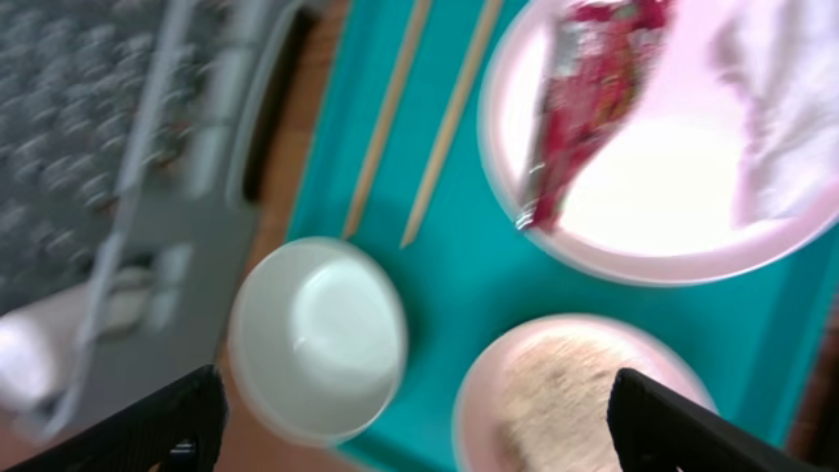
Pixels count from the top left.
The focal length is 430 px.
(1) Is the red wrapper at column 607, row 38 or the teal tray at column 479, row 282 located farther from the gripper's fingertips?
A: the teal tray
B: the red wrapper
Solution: B
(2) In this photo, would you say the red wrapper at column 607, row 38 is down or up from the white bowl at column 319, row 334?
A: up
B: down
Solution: A
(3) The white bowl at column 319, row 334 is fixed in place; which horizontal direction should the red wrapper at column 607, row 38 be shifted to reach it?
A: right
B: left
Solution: B
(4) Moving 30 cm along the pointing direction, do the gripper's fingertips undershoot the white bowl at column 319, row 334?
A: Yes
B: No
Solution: B
